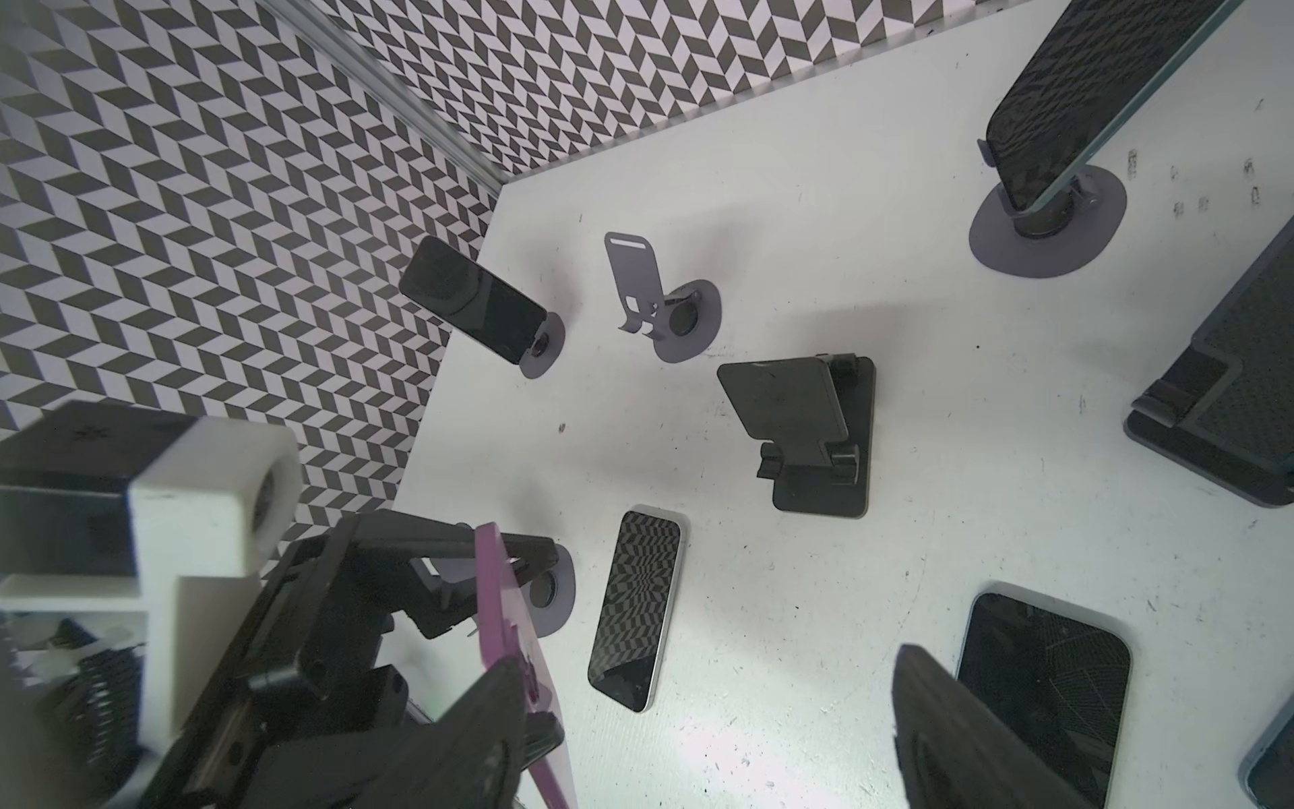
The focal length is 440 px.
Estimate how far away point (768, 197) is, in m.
0.447
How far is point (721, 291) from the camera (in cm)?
44.6
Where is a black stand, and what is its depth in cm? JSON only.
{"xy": [802, 402], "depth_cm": 26.8}
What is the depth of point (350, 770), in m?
0.125
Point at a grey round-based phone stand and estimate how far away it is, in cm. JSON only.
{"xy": [550, 338], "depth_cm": 57.4}
